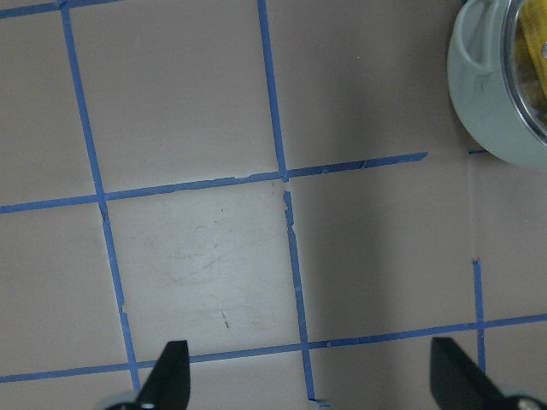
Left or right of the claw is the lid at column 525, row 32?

To center on the lid at column 525, row 32, the arm must translate right.

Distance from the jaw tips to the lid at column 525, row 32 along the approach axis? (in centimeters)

The lid at column 525, row 32 lies ahead of the gripper tips, along the gripper axis, by 27.5 cm.

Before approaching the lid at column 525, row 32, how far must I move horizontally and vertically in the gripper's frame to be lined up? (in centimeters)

To center the lid at column 525, row 32 on the tool axis, the gripper moves 24.4 cm right and 20.9 cm up.

